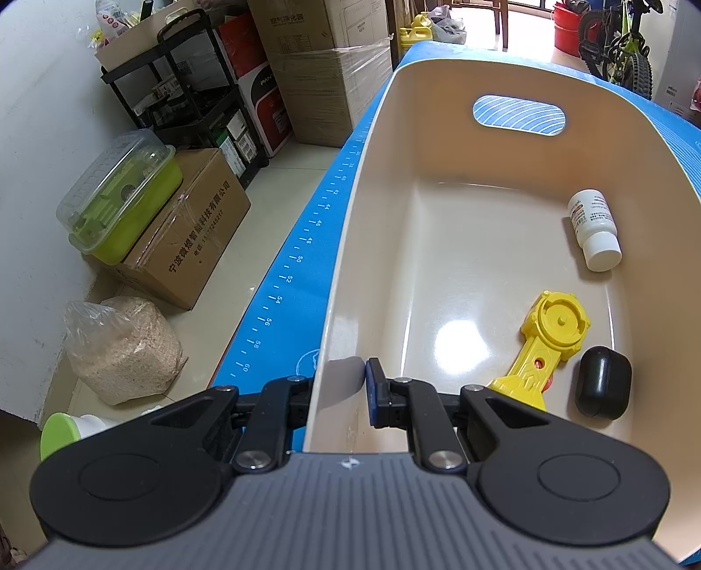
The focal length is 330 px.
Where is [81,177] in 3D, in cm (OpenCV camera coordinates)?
(-69.8, -28.3, 59.7)

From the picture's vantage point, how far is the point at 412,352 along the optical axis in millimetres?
209

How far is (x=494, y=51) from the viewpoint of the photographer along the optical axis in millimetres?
422

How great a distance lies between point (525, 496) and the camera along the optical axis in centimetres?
4.4

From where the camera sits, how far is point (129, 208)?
598mm

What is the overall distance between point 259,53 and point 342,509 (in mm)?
1076

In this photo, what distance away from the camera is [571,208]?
22.5 centimetres

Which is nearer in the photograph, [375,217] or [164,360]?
[375,217]

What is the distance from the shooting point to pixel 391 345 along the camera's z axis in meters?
0.206

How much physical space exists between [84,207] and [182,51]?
0.552m

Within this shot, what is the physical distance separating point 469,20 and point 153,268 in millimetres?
2233

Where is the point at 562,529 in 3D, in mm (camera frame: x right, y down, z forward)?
(35, 40, 34)

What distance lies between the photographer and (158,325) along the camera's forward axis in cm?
69.0

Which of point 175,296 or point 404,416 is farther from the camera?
point 175,296

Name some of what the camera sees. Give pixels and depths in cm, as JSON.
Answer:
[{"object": "yellow toy", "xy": [548, 342], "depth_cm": 17.7}, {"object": "white bottle", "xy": [594, 228], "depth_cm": 19.7}, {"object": "beige bin", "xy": [394, 123], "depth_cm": 18.5}, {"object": "black case", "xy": [603, 382], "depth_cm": 15.2}]

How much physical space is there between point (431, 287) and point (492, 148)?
0.440 ft

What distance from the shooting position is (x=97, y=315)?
0.582 m

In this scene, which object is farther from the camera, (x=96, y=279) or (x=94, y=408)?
(x=96, y=279)
